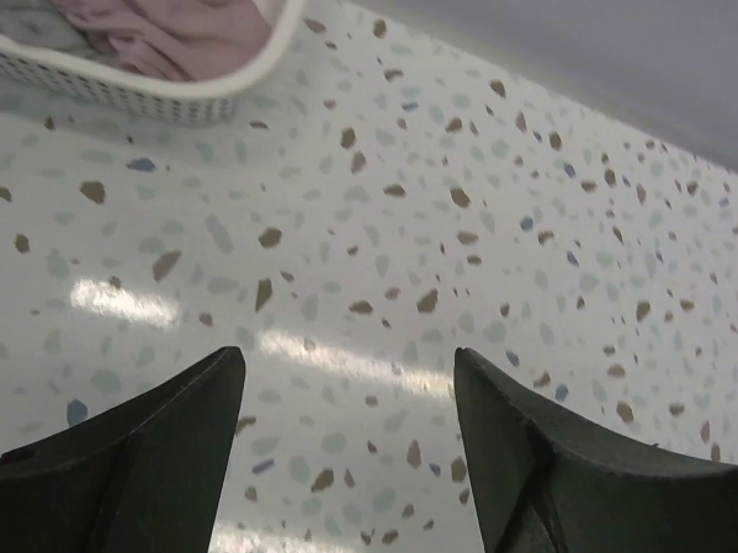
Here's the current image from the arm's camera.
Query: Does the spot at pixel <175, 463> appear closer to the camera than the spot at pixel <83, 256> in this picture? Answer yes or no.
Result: Yes.
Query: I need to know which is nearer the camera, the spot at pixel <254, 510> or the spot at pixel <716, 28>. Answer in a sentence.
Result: The nearer one is the spot at pixel <254, 510>.
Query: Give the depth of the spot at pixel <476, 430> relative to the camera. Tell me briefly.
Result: About 12.1cm.
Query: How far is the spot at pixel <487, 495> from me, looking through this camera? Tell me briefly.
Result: Depth: 11.0cm.
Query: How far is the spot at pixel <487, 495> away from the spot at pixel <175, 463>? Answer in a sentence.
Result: That's roughly 6.9cm.
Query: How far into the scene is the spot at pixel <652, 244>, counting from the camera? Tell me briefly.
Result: About 48.6cm from the camera.
